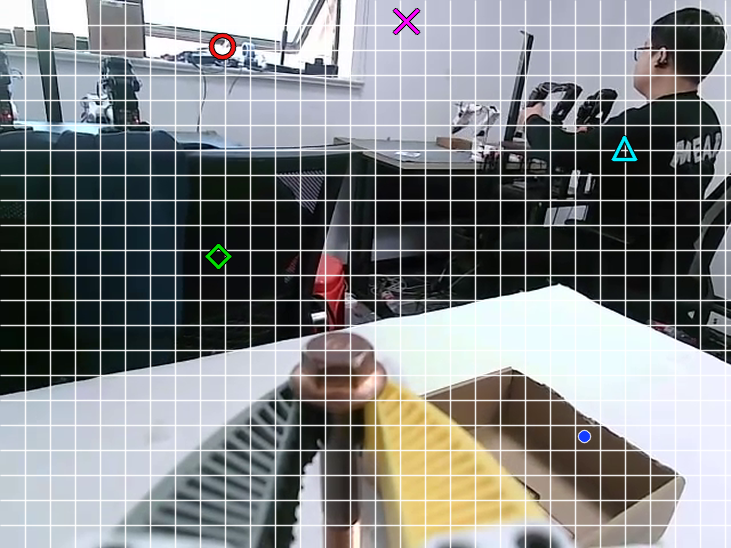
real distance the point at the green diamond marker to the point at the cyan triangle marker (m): 1.29
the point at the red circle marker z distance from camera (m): 2.31
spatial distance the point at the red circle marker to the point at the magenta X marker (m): 0.96
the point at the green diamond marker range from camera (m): 0.78
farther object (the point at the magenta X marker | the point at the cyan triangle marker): point at the magenta X marker
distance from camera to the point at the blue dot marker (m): 0.49
